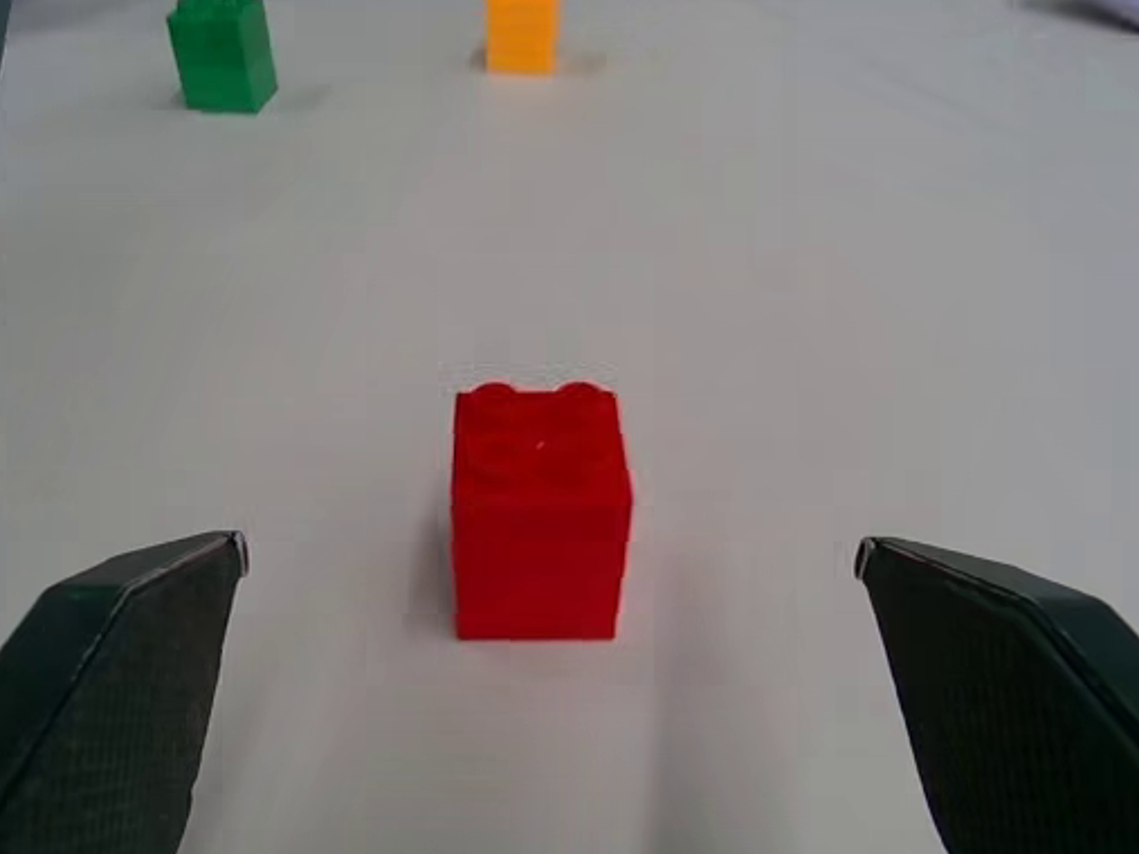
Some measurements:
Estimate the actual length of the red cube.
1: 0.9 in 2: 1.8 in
2

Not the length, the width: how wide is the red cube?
1.1 in.

